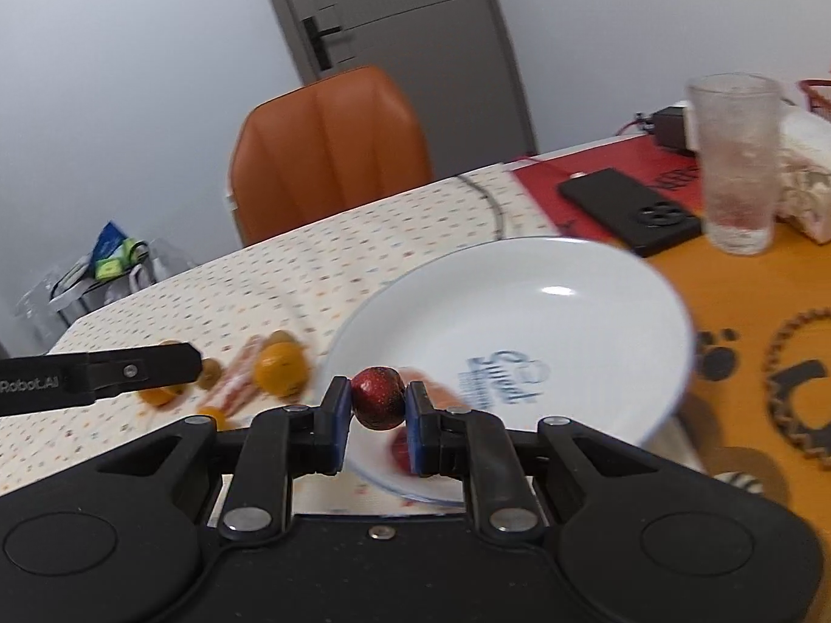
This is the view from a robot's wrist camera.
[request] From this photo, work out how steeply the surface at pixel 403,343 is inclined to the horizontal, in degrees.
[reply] 38°
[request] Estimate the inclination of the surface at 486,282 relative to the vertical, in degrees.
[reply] 49°
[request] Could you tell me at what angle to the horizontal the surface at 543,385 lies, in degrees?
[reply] 1°
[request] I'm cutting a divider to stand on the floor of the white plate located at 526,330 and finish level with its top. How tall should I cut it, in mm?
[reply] 34 millimeters
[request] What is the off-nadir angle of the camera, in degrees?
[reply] 56°
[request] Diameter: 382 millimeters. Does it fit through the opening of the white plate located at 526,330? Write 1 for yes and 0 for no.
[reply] 0
